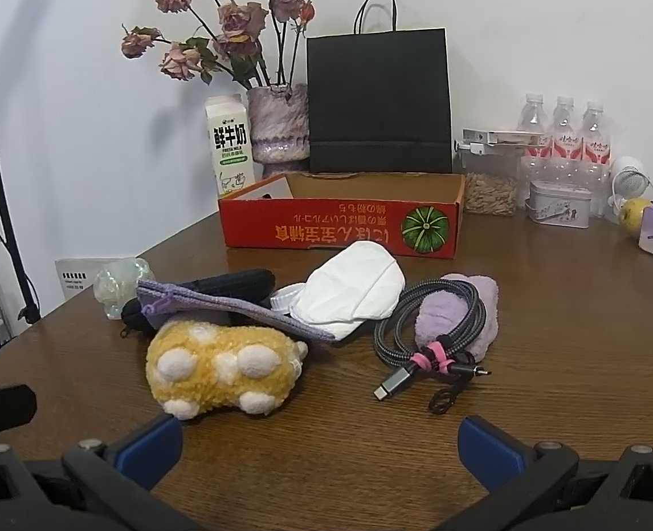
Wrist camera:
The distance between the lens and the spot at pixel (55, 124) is 104.9 centimetres.
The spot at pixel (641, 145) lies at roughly 65.2 centimetres from the camera.
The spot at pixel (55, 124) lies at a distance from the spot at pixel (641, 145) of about 150.4 centimetres.
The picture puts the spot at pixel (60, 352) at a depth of 36.3 centimetres.
